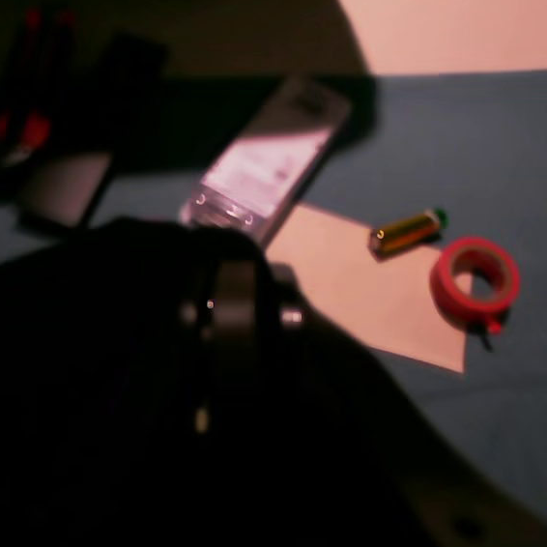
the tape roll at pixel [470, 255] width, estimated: 4.5 cm
